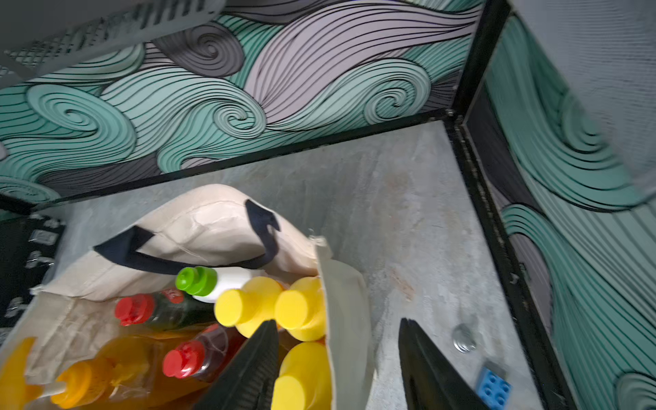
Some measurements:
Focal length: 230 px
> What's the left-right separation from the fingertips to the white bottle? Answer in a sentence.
My estimate is 0.140 meters left.
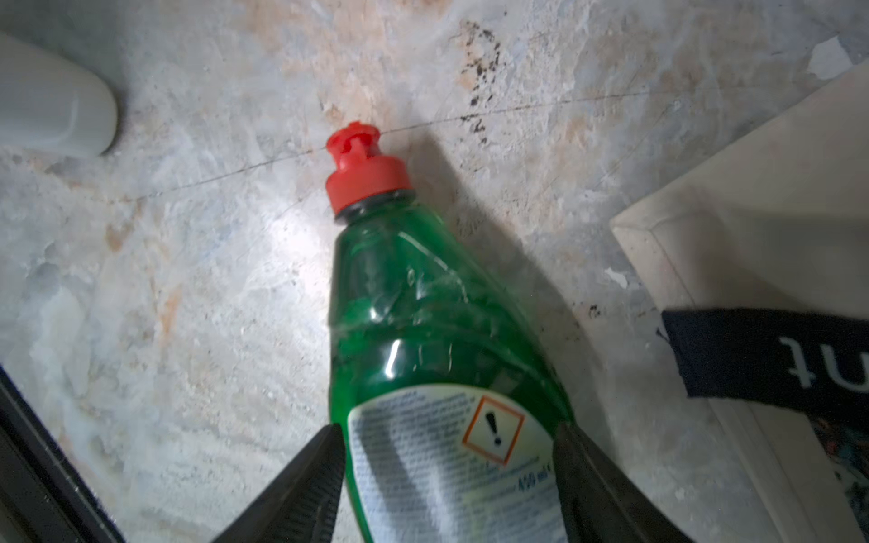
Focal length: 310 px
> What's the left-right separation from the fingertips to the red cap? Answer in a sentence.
My estimate is 0.025 meters left.
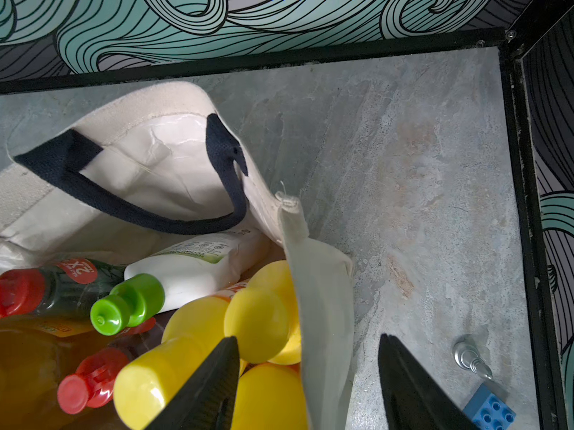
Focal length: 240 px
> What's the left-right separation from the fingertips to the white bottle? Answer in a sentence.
My estimate is 0.089 meters left.
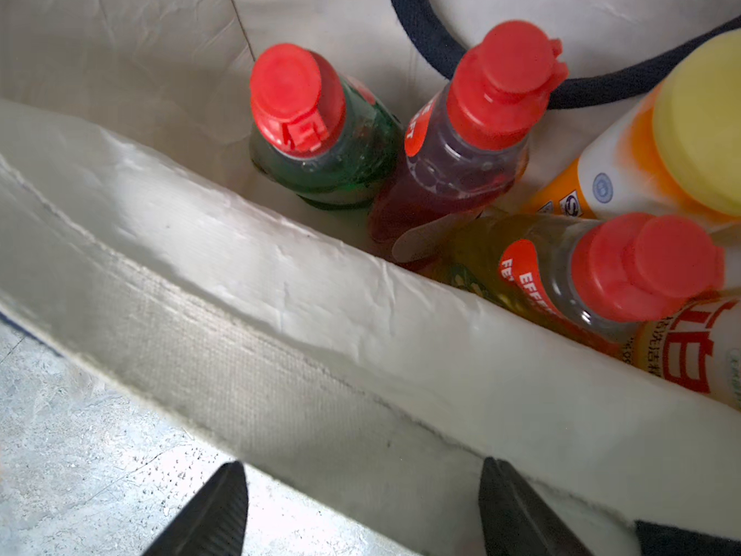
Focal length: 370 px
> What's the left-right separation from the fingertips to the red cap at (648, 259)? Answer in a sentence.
My estimate is 0.075 meters right.
